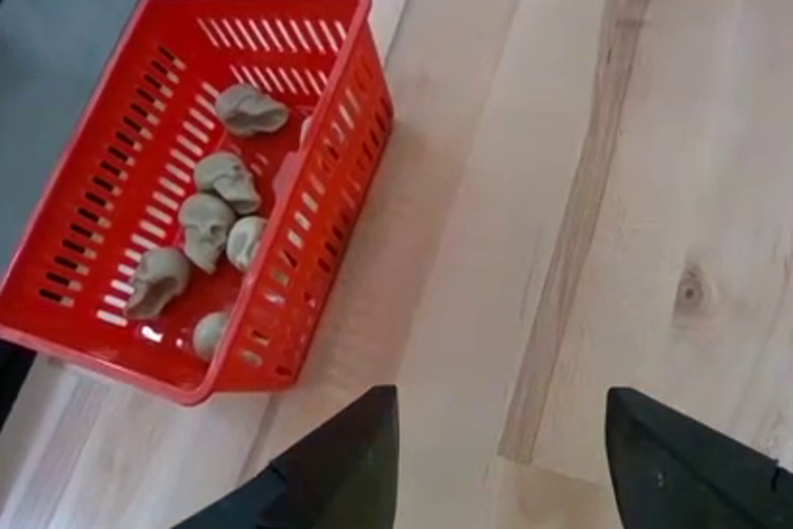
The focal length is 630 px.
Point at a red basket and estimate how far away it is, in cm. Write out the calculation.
Location: (280, 39)
Edges: (80, 124), (352, 228)
Apparent size = √((352 − 80)² + (228 − 124)²) = 291 px
True size ≈ 11.5 cm
Depth = focal length × true size / apparent size = 630 × 11.5 / 291 = 24.9 cm
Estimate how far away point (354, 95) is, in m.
0.225
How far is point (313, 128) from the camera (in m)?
0.206
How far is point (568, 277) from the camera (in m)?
0.218
